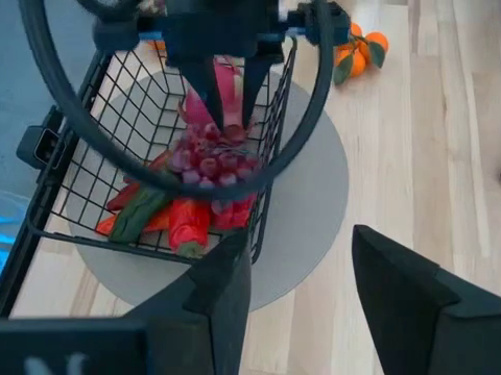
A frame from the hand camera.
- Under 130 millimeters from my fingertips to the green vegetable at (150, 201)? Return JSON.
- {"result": false}
